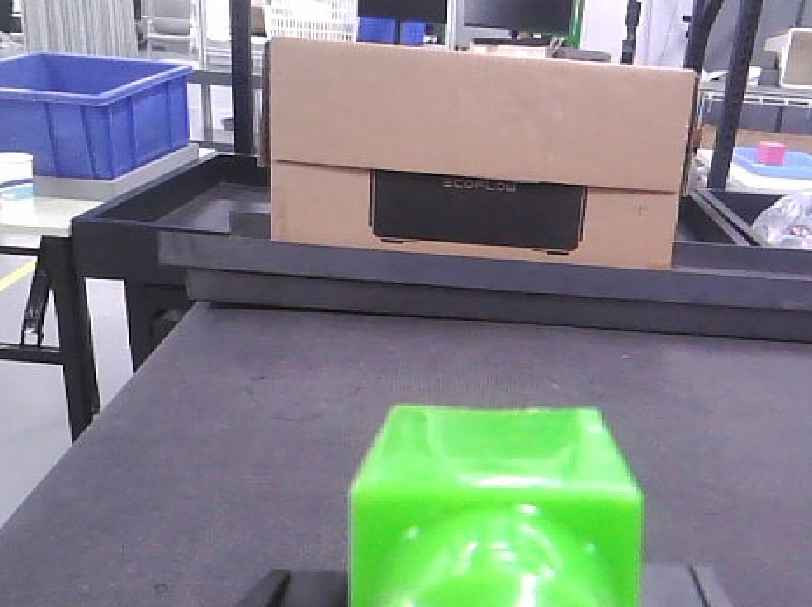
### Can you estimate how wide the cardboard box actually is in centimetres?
roughly 21.5 cm

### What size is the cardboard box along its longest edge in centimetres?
I'd put the cardboard box at 44.8 cm.

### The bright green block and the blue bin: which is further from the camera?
The blue bin sits farther back.

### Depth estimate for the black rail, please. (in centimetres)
Close to 98.1 cm.

